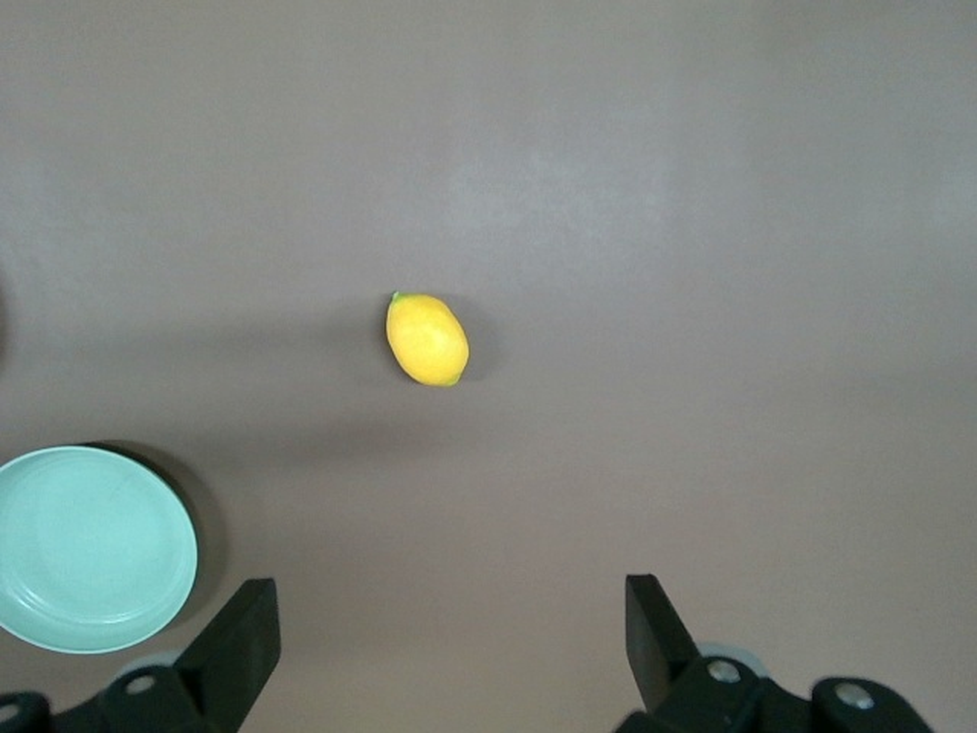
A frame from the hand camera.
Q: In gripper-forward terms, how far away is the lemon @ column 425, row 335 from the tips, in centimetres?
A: The remaining forward travel before the fingers are even with the lemon @ column 425, row 335 is 33.4 cm.
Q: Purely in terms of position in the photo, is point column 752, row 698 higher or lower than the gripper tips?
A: In the photo, point column 752, row 698 appears lower than the gripper tips.
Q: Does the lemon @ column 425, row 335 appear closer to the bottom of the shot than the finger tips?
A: No.
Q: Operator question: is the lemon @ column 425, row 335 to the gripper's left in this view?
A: yes
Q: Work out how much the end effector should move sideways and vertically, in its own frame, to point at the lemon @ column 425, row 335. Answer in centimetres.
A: In gripper coordinates, pointing the fingers straight at the lemon @ column 425, row 335 calls for a shift of 4.2 cm left and 4.9 cm up.
